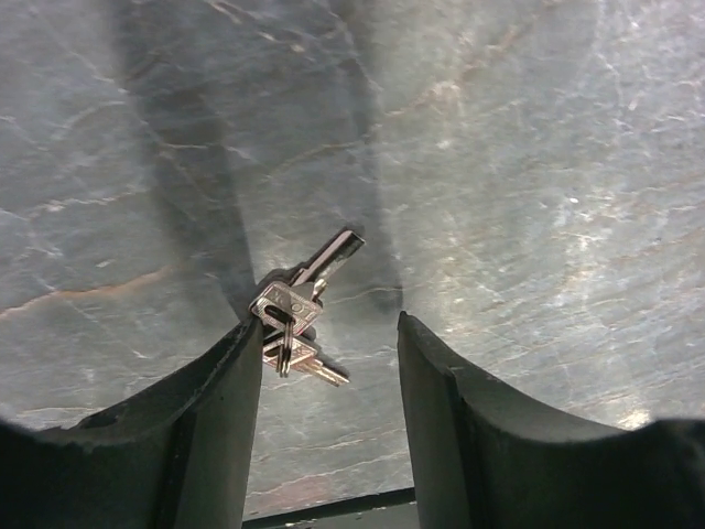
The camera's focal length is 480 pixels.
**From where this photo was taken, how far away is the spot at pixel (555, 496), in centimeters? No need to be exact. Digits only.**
5

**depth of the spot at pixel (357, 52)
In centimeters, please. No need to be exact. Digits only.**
10

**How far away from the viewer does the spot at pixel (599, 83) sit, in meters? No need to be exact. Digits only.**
0.11

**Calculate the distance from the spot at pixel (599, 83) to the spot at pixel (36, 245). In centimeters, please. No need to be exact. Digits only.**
14

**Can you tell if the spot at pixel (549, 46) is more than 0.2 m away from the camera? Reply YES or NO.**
NO.

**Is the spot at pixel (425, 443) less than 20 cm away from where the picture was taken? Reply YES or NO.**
YES.

